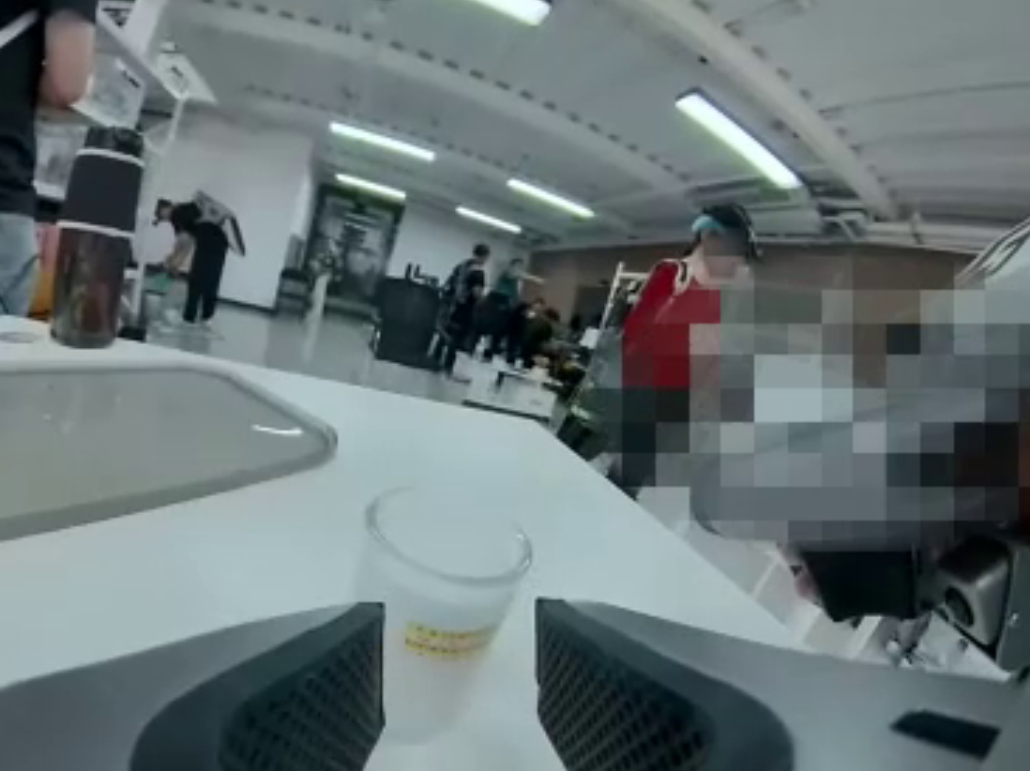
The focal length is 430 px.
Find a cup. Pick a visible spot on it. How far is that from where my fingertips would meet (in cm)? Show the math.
Where the fingertips would meet: at (501, 586), depth ≈ 11.0 cm
Cup: at (443, 600), depth ≈ 11.2 cm
Ahead = object depth − fingertip depth = 11.2 − 11.0 = 0.2 cm
Right of the fingertips ≈ -1.6 cm
Down from the fingertips ≈ 0.5 cm
Distance = √(ahead² + right² + down²) = √(0.2² + (-1.6)² + 0.5²) = 1.7 cm
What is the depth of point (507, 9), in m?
1.809
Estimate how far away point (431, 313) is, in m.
3.293
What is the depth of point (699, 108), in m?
2.166
